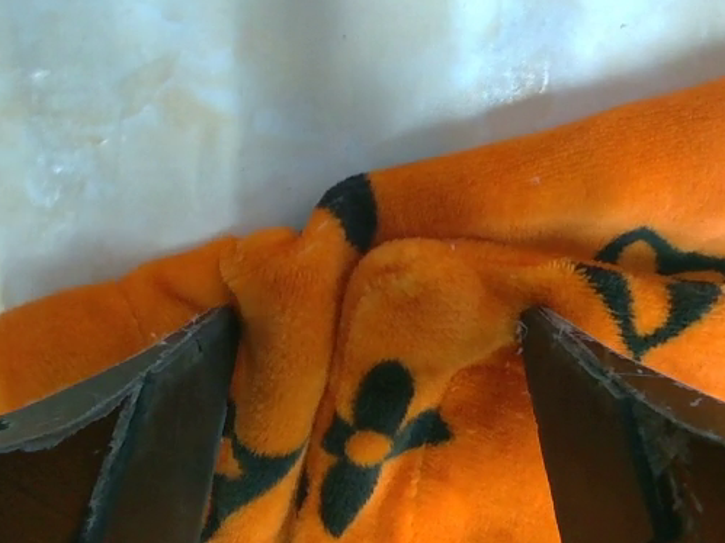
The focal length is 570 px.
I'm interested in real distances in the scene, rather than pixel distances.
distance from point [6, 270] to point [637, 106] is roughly 17 cm
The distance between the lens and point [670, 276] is 15 cm.
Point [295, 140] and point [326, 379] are 6 cm apart.
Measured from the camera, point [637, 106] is 14 cm away.
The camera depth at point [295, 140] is 14 cm.
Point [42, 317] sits 14 cm from the camera.
